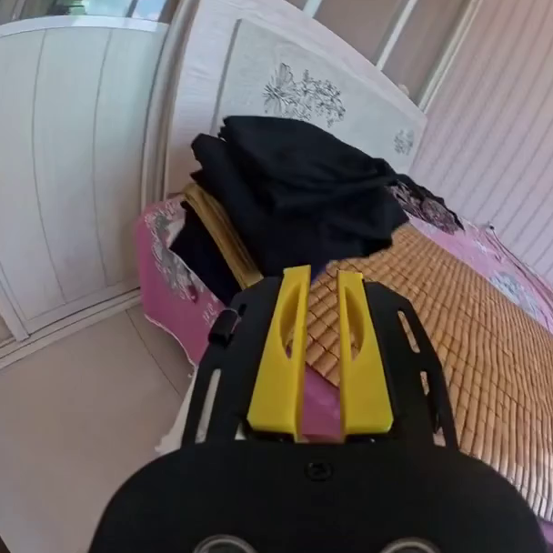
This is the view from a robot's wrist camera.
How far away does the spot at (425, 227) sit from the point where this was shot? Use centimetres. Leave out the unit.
109.2
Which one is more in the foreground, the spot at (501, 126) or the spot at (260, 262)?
spot at (260, 262)
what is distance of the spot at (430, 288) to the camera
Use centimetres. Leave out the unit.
64.4
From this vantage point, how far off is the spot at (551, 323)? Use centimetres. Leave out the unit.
78.5
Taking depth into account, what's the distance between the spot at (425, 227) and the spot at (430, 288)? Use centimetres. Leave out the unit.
59.7
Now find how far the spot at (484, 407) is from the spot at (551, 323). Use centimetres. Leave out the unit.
106.2
